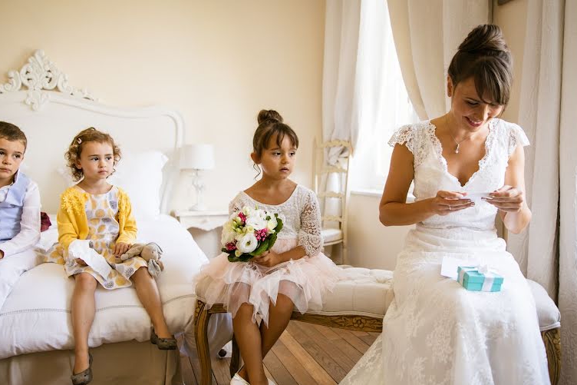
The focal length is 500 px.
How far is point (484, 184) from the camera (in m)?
1.37
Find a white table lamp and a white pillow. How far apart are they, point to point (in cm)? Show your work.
White table lamp: pixel (197, 164), depth ~ 287.4 cm
White pillow: pixel (136, 180), depth ~ 267.7 cm
Gap in the image plane ~ 32.6 cm
Depth gap = 287.4 - 267.7 = 19.7 cm
Total distance = sqrt(gap in the image plane**2 + depth gap**2) = sqrt(32.6**2 + 19.7**2) = 38.1 cm
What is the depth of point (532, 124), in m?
1.61
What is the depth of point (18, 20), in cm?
276.0
